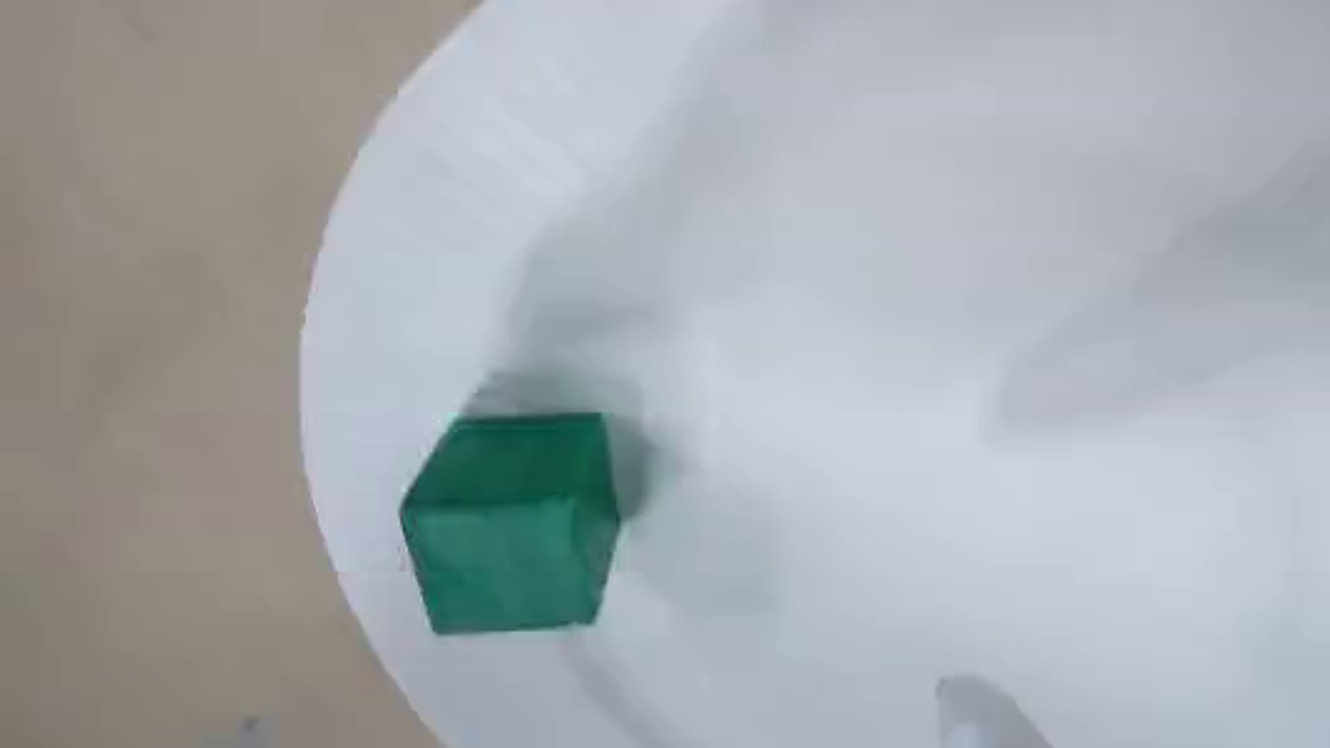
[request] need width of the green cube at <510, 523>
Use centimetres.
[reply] 2.8
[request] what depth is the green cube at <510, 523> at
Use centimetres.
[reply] 9.5
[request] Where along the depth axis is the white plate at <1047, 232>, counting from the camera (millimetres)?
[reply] 89
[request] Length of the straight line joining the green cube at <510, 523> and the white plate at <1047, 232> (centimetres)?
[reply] 6.5
